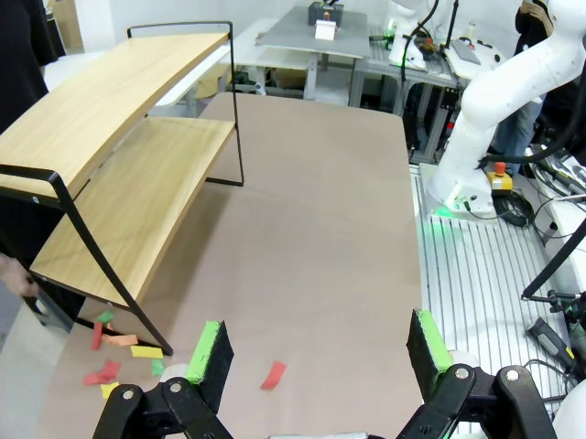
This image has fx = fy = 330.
**Question:** Check: the table located at (320, 220) nearer than 400 millimeters to camera?
**Answer:** no

**Question:** Is the shelf located at (120, 137) less than 100 millimeters out from the lens?
**Answer:** no

